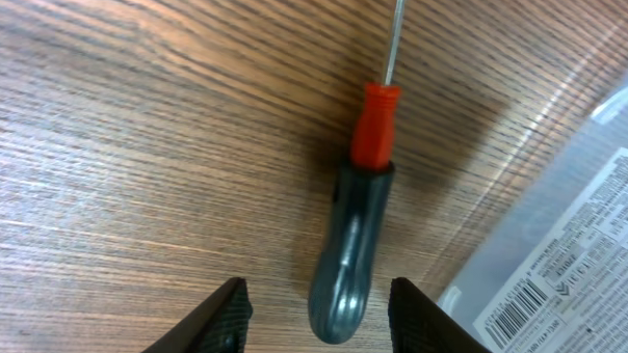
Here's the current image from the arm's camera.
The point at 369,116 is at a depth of 0.096 meters.
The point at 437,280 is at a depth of 0.154 meters.
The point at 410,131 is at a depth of 0.114 meters.
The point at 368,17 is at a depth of 0.094 meters.
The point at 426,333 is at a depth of 0.063 meters.
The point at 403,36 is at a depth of 0.099 meters.
